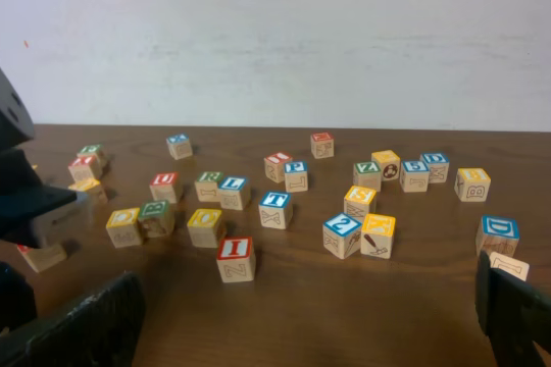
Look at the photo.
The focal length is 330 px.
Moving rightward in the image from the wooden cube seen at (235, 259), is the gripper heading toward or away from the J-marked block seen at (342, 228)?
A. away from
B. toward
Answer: B
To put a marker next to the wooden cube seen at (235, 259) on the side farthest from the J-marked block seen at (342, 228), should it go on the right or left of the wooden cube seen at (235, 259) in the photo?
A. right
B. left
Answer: B
